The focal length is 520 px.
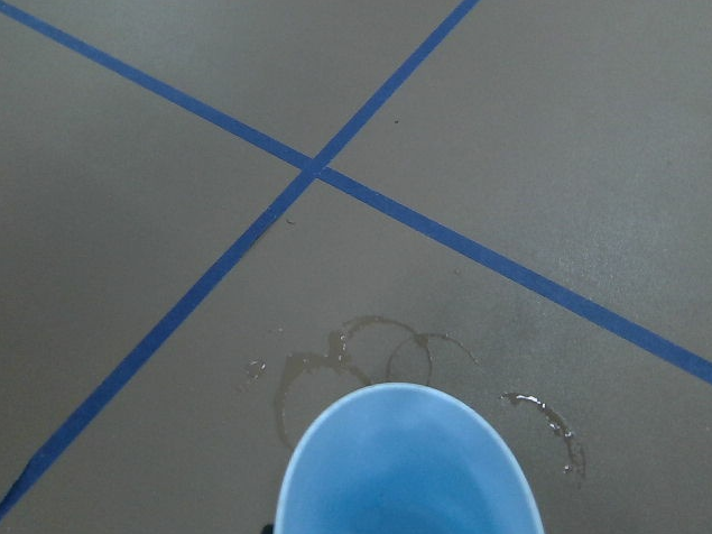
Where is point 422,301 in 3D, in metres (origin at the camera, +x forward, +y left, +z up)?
(0.257, -0.033, -0.017)

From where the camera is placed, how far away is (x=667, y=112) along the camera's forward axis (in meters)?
0.310

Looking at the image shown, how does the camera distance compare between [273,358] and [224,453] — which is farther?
[273,358]

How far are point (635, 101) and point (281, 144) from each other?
0.714 ft

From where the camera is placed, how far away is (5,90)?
0.350m

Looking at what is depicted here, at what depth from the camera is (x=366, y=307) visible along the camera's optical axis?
257 millimetres

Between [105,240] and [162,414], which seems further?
[105,240]

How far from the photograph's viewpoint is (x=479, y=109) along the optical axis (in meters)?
0.319

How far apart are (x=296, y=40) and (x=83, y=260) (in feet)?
0.667

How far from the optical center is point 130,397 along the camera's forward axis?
0.241m

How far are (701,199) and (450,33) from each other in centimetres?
19.1

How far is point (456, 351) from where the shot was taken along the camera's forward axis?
0.799 ft

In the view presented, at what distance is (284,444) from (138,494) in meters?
0.064

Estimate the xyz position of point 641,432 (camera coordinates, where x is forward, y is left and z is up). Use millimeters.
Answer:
(222, -123, -71)

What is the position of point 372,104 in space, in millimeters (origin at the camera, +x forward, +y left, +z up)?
(326, -11, 102)

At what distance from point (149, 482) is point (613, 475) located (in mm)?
196

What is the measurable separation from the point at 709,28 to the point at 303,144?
0.936ft

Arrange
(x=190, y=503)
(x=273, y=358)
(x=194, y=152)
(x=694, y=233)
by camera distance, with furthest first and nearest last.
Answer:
(x=194, y=152)
(x=694, y=233)
(x=273, y=358)
(x=190, y=503)

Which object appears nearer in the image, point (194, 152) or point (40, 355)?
point (40, 355)

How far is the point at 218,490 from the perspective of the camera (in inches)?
8.62

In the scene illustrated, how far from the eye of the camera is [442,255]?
27.0 centimetres

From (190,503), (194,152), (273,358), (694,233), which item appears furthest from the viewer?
(194,152)

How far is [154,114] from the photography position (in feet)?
1.085
